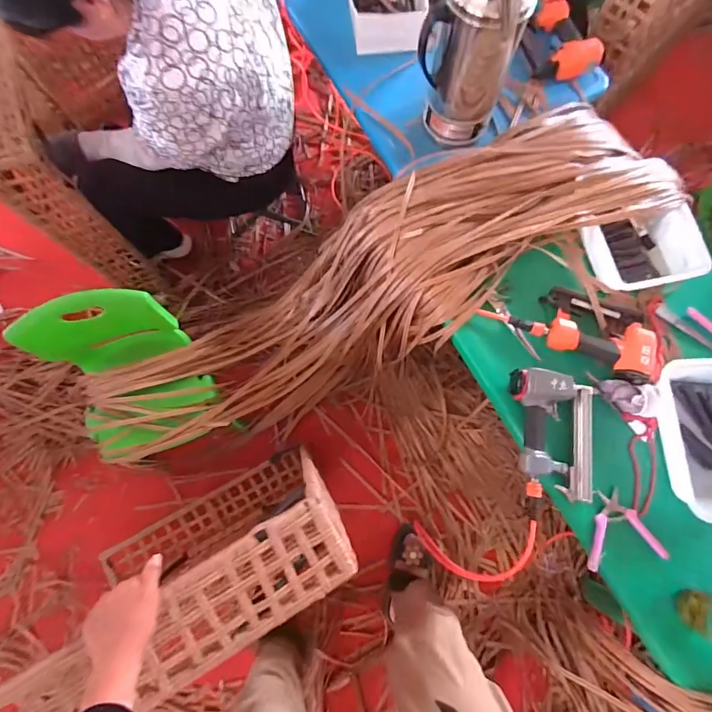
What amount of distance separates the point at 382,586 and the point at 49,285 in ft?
4.560

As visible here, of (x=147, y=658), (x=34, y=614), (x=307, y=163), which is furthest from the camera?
(x=307, y=163)

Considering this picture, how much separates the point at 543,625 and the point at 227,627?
908mm

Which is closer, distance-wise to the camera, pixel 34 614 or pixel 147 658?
pixel 147 658

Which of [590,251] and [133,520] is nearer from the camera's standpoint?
[590,251]

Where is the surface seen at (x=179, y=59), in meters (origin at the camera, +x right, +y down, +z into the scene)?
(-0.282, -0.473, 0.628)

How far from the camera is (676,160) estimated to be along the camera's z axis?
1.517m

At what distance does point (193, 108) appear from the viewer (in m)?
0.689

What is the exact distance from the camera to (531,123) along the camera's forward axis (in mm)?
860

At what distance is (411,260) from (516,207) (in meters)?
0.237

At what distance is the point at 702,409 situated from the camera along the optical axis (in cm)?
77.9

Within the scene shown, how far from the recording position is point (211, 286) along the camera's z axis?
3.915 feet

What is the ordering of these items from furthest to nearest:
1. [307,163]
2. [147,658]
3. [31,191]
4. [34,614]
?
[307,163] → [34,614] → [31,191] → [147,658]

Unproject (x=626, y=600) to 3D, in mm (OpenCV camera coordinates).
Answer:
(483, 435, 706)

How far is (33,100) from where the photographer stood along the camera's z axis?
3.419 feet

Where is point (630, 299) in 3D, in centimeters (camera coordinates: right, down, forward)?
(57.2, -11.9, 81.0)

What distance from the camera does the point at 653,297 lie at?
0.818m

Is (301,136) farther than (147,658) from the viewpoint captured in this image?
Yes

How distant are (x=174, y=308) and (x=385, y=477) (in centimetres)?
80.9

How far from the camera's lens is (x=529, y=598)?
1082mm

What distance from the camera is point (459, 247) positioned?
0.791 m

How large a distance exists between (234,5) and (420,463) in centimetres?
111.2

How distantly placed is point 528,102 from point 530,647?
4.510 feet
